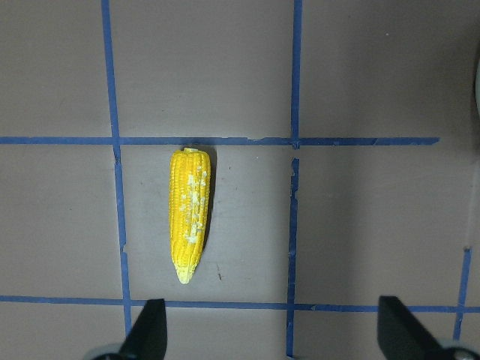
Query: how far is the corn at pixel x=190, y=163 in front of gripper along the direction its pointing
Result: 27.4 centimeters
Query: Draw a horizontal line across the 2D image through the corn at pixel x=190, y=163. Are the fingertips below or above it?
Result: Below
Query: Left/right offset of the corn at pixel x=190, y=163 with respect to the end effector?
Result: Left: 7.6 centimeters
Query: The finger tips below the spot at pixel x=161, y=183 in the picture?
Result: Yes
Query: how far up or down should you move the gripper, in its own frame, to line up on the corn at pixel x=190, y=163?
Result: Up: 5.1 centimeters
